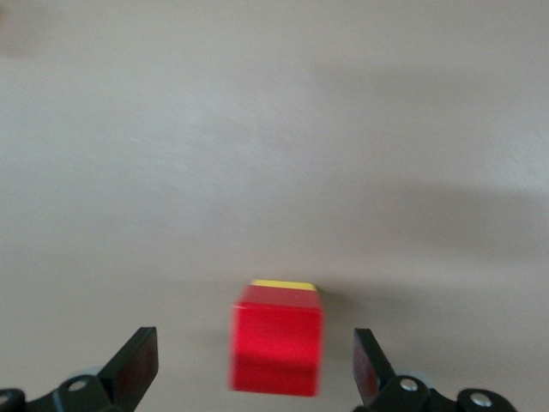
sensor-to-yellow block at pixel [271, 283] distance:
265 mm
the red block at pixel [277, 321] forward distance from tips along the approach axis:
25 mm
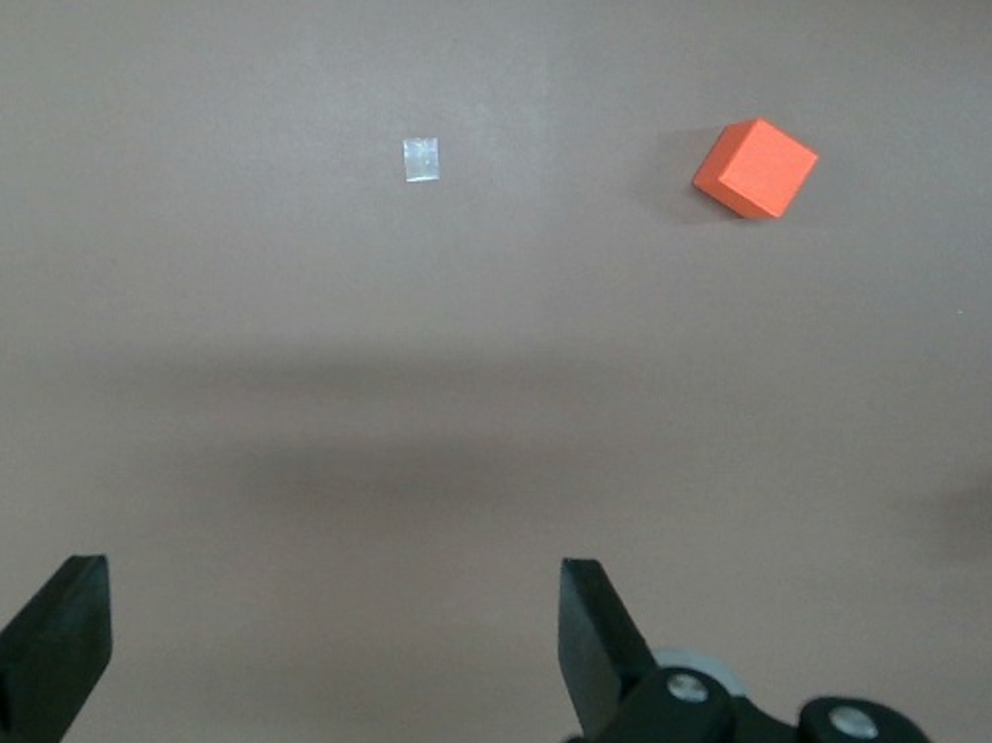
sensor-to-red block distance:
504 mm
